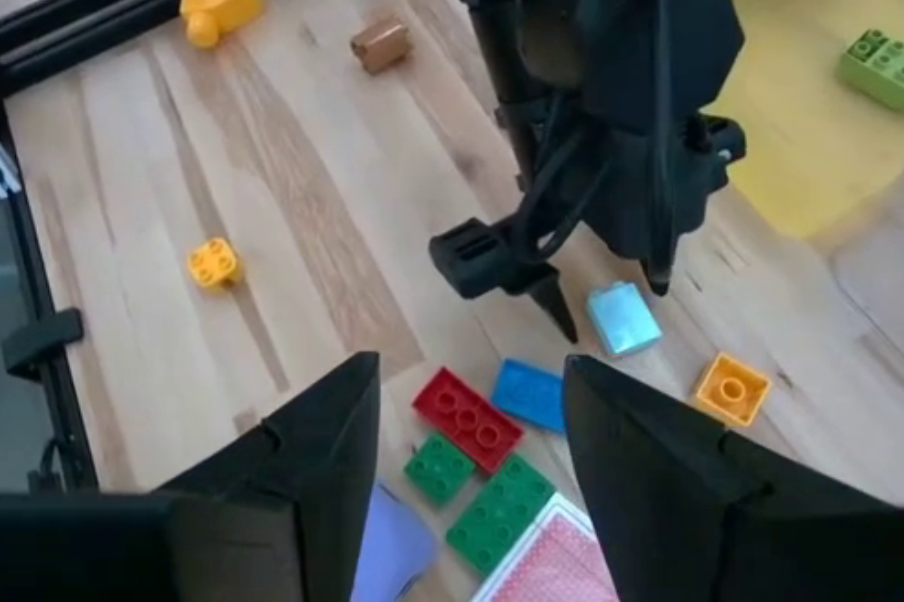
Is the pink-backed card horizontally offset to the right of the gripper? yes
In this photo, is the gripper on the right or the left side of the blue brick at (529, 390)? left
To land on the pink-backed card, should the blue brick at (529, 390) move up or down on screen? down
